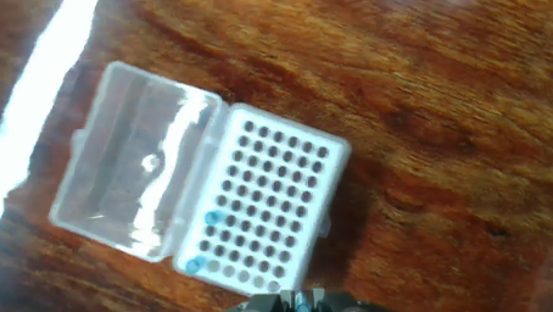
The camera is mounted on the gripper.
- How distant is pixel (199, 134) from pixel (255, 188)? Use centimetres.
- around 8.4 cm
- Find the distance between pixel (255, 188) and the camera. Use centimetres.
- around 36.8 cm
- What distance separates pixel (345, 71) from the camera? Use centimetres.
- around 42.5 cm
- Find the distance between pixel (199, 134) and the camera. Use centimetres.
- around 42.8 cm
- How far is pixel (530, 188) from me, looking through this camera? Use centimetres.
- around 41.4 cm
- Find the real distance, not the image one, between pixel (345, 71) and pixel (266, 135). Use centimetres.
- around 9.7 cm
- How far from the camera would you say pixel (3, 260) is? Use centimetres.
- around 43.6 cm
